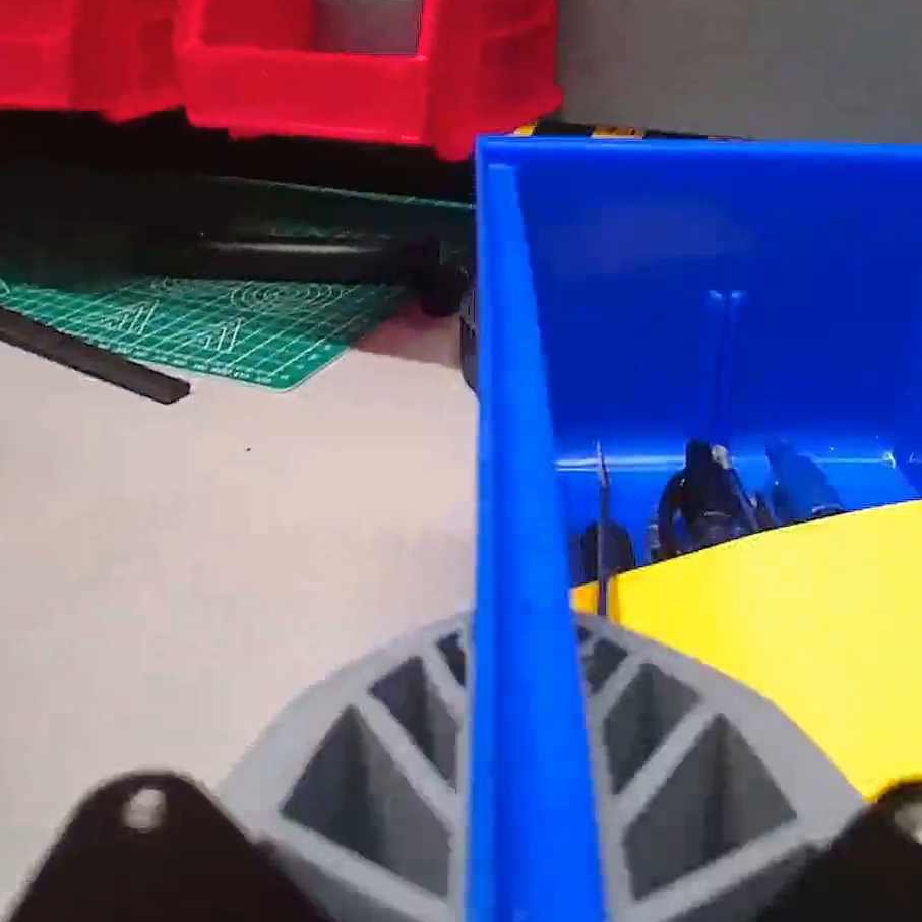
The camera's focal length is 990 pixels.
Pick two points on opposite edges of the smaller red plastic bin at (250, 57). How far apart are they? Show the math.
Actual size: about 14.8 cm
Edge pixels: (176, 33), (555, 41)
Apparent size = sqrt((555 - 176)^2 + (41 - 33)^2) = 379 px
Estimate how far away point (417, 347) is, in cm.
40.4
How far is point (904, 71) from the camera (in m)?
0.376
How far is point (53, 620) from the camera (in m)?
0.244
